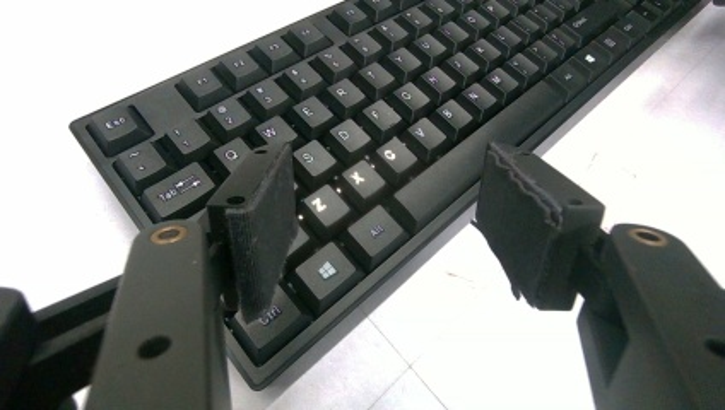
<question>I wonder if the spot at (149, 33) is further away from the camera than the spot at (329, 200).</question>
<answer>yes</answer>
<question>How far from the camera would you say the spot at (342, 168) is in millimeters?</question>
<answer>Somewhere near 152 millimetres.</answer>
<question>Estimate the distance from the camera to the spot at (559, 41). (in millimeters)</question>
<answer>I'd estimate 204 millimetres.</answer>
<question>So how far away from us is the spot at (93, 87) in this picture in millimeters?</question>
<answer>The depth is 176 millimetres.</answer>
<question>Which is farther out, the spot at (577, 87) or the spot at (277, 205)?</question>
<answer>The spot at (577, 87), it's more distant.</answer>
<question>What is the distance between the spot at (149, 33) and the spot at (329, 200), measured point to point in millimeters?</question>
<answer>That's roughly 148 millimetres.</answer>
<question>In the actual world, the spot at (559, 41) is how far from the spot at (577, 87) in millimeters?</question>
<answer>It's about 33 millimetres.</answer>
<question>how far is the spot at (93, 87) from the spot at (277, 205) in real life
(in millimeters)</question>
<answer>Somewhere around 147 millimetres.</answer>
